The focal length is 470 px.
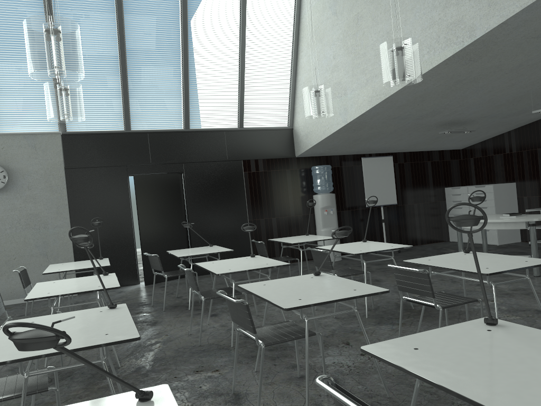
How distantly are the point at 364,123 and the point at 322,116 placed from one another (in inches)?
56.8

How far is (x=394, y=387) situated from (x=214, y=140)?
237 inches

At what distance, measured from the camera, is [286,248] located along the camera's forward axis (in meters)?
8.77

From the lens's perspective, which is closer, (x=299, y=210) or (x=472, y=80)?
(x=472, y=80)

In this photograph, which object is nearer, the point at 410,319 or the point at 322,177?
the point at 410,319

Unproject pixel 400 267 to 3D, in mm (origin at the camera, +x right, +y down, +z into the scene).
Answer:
(941, 466, 3400)

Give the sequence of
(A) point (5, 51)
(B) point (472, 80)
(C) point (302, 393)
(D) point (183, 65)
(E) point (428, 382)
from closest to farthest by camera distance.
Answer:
(E) point (428, 382) < (C) point (302, 393) < (B) point (472, 80) < (A) point (5, 51) < (D) point (183, 65)

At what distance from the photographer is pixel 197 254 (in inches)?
226

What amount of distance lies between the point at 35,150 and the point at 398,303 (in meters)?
5.63

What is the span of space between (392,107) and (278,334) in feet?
15.0

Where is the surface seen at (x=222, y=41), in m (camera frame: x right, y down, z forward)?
(-0.82, -2.74, 7.95)

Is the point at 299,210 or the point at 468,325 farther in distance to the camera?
the point at 299,210

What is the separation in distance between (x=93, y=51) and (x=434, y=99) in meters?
5.16

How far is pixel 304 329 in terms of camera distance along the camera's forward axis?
3.04m

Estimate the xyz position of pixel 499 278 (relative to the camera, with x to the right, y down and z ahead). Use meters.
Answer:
(2.92, 0.97, 5.97)

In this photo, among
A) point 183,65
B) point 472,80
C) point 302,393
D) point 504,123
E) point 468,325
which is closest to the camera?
point 468,325

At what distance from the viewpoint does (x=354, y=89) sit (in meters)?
6.84

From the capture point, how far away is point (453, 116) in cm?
752

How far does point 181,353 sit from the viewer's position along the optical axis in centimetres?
403

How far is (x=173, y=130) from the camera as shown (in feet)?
26.4

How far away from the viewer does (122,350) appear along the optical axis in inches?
168

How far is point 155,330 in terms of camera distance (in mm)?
4861

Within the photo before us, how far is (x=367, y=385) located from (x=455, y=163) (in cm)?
823
